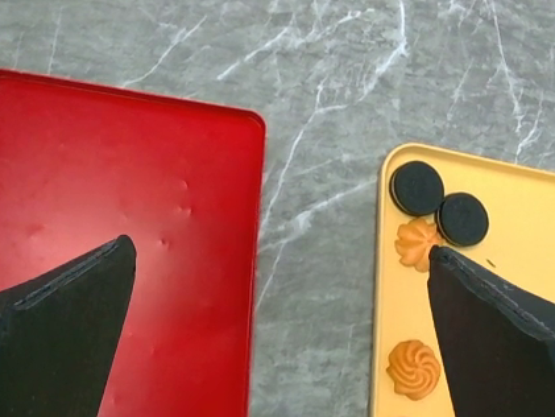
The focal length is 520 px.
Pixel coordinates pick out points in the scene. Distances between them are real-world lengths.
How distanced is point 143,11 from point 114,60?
1.96 inches

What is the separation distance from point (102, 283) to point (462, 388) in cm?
8.9

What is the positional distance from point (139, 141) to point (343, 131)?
0.163 meters

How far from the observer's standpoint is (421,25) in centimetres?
47.6

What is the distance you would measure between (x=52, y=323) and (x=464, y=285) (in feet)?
0.288

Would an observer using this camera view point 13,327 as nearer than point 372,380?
Yes

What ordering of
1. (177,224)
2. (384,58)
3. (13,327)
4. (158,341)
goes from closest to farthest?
(13,327) < (158,341) < (177,224) < (384,58)

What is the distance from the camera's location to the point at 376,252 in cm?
40.4

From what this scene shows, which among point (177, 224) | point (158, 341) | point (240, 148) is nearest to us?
point (158, 341)

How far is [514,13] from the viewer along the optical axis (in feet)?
1.687

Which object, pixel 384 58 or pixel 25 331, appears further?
pixel 384 58

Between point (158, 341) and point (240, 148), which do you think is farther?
point (240, 148)

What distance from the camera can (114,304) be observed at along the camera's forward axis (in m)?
0.137

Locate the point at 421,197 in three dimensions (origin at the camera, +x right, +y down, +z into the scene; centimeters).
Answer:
(11.6, -0.9, 41.2)

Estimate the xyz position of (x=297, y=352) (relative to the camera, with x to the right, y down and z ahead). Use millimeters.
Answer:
(14, 102, 369)

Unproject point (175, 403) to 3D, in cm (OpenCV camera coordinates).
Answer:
(-6.6, 12.6, 34.0)

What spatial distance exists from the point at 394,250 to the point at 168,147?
0.628ft

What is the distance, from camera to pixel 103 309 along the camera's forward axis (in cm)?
13.0

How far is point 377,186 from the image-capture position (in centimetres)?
42.0

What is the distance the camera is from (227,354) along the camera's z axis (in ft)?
1.168

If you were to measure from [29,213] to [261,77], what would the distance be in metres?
0.200

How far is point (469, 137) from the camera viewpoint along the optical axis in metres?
0.458

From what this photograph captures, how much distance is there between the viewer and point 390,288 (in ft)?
1.304
